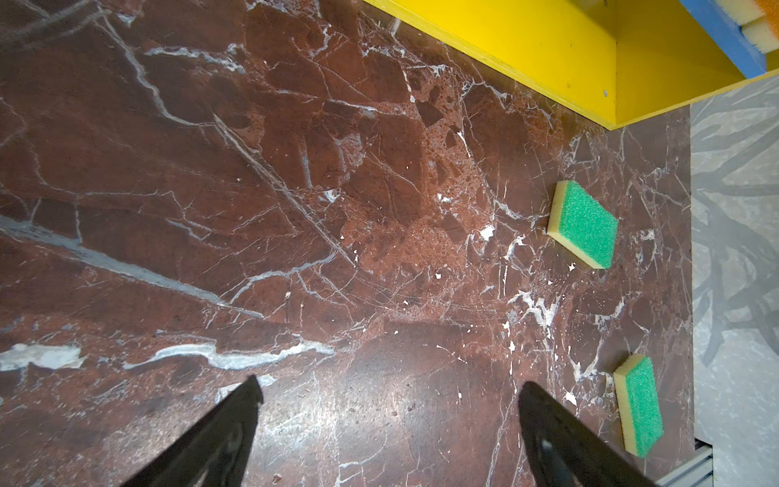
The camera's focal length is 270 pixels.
The marble at (277, 179) is positioned to the gripper's left.
The green sponge at (582, 225) lies roughly 354 mm from the fingertips.
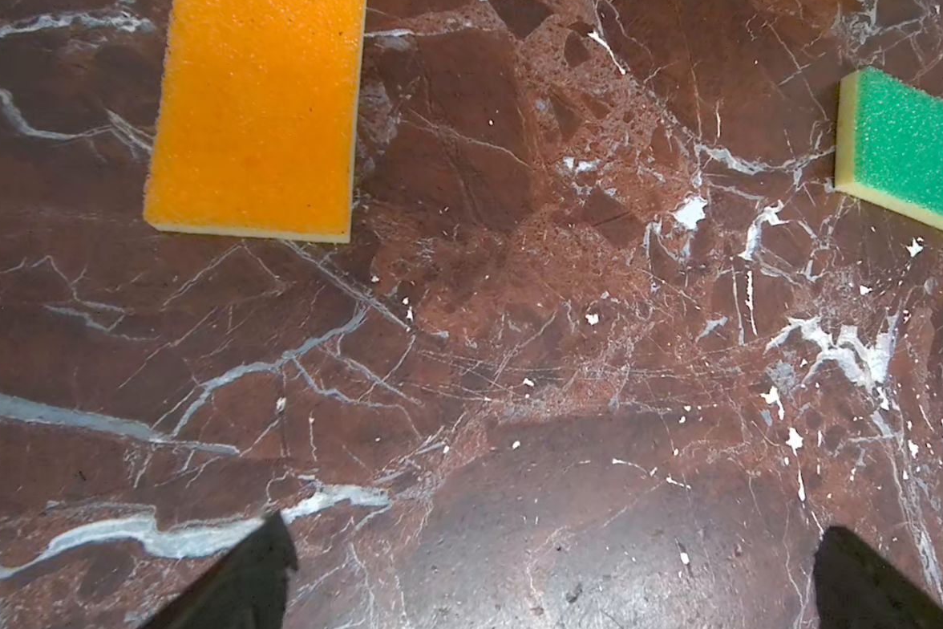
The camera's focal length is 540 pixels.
The orange rectangular sponge at (266, 28) is positioned to the gripper's left.
The green sponge at (918, 152) lies roughly 328 mm from the fingertips.
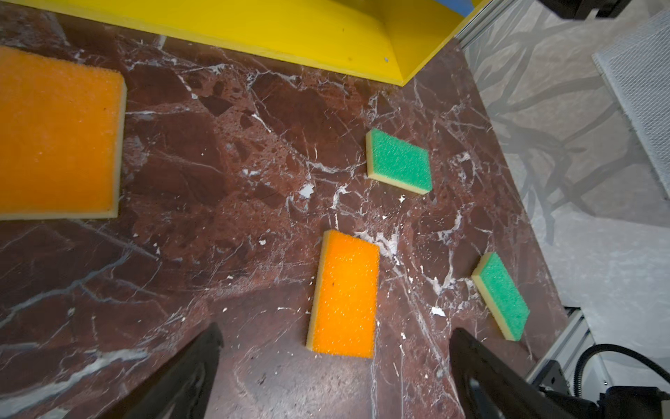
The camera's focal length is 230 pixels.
The orange rectangular sponge at (61, 99) is positioned to the gripper's left.
The green sponge at (399, 164) lies roughly 290 mm from the fingertips.
